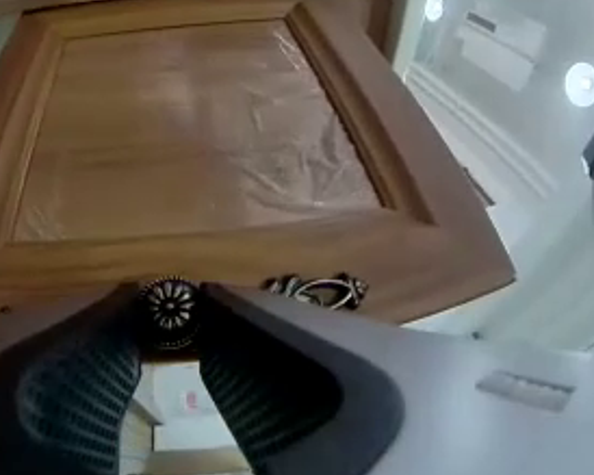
Depth-wise, pixel 185,378 or pixel 384,18: which comes first?
It's pixel 384,18.
Pixel 384,18 is how far from pixel 404,37?
Straight line: 26mm.
Depth to pixel 404,37, please.
Somewhere near 290mm.
